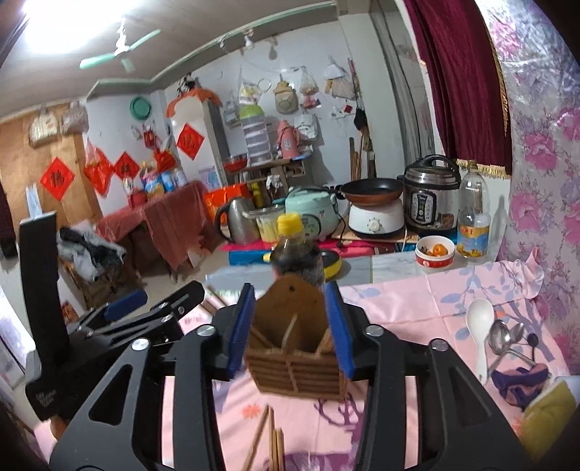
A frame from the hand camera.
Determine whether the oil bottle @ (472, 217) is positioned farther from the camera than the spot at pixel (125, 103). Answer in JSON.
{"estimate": false}
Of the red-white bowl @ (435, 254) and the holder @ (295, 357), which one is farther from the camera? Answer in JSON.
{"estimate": "red-white bowl"}
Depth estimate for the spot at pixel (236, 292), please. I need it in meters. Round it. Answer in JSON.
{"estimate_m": 0.66}
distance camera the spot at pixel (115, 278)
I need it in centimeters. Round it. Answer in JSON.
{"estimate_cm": 145}
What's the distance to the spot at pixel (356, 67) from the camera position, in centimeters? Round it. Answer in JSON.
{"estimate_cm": 162}
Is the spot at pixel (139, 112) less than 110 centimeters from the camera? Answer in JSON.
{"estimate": false}
